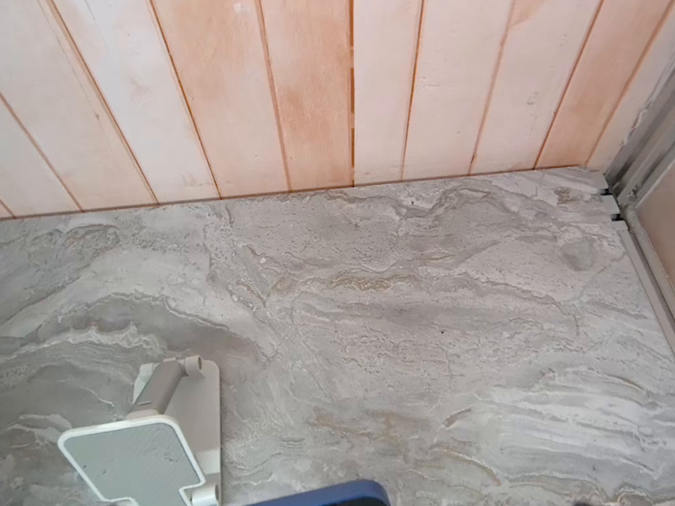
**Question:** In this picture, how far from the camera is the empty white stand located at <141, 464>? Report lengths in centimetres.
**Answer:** about 26.0 centimetres

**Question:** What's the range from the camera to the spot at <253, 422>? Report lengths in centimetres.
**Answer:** about 33.6 centimetres

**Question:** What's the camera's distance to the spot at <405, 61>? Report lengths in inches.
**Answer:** about 14.3 inches

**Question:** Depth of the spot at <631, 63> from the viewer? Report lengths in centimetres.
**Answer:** about 37.7 centimetres

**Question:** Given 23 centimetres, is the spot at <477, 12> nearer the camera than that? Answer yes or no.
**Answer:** no

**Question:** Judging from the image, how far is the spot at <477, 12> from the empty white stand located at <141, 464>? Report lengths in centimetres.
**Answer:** about 36.6 centimetres

